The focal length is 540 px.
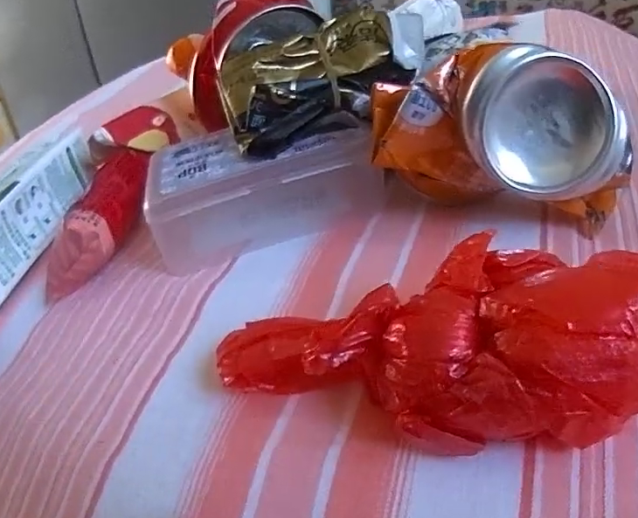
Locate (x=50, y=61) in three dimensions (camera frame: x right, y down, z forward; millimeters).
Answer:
(-763, -574, 1298)

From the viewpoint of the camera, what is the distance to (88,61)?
1.26m

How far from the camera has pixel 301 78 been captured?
19.4 cm

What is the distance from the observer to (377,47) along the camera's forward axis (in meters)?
0.19

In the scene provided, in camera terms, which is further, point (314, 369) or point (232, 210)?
point (232, 210)

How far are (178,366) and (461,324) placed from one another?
97 mm

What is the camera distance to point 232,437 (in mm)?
142

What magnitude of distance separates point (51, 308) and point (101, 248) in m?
0.04

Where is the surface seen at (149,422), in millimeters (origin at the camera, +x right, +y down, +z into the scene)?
(-54, 46, 155)

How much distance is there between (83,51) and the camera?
1.25 meters

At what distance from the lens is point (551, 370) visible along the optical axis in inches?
4.09

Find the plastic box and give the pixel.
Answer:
[249, 188]

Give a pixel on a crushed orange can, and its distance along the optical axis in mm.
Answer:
(509,126), 159 mm

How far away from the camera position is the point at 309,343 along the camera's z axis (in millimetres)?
140

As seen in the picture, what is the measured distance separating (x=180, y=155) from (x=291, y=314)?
90mm

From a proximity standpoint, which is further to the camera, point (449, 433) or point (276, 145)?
point (276, 145)

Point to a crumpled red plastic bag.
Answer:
[502,346]

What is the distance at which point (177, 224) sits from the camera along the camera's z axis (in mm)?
201

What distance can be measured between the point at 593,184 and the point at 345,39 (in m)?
0.11

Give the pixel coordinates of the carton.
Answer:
(3, 232)
